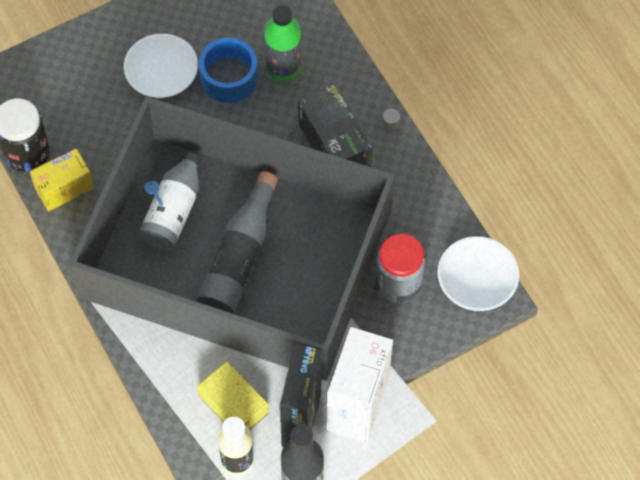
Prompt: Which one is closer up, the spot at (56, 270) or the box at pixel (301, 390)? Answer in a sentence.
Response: In the depth comparison of the spot at (56, 270) and the box at pixel (301, 390), the closer one is the box at pixel (301, 390).

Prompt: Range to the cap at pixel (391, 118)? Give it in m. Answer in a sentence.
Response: Along the camera's viewing axis, the cap at pixel (391, 118) is 2.85 metres out.

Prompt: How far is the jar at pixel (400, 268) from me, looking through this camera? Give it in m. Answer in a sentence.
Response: The jar at pixel (400, 268) has a depth from the camera of 2.64 metres.

